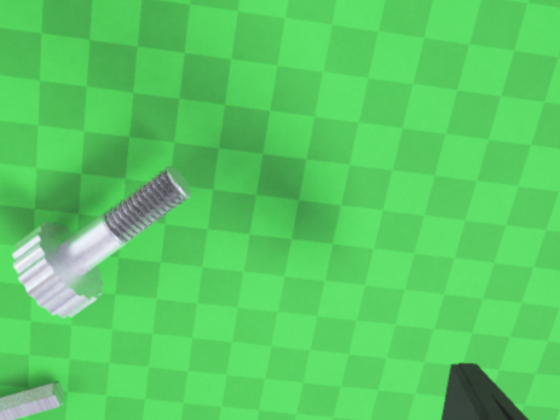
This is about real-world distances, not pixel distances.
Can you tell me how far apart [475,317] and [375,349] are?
25 millimetres

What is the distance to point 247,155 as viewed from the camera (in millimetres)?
135

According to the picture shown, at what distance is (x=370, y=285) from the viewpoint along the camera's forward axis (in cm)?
15.0

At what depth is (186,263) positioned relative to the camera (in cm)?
14.4

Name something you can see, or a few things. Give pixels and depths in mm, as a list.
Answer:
- bolt (71, 260): 126 mm

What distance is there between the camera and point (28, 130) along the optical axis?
12.8cm

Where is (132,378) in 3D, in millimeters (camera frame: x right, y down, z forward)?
(-36, 41, 154)

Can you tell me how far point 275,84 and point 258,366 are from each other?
2.70 inches

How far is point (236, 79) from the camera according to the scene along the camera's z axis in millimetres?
129

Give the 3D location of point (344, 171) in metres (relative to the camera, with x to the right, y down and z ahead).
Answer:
(0.014, -0.008, 0.139)

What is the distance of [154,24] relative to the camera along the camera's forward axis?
0.404ft

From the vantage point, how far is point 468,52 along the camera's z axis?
13.2 cm

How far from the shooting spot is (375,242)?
0.480ft
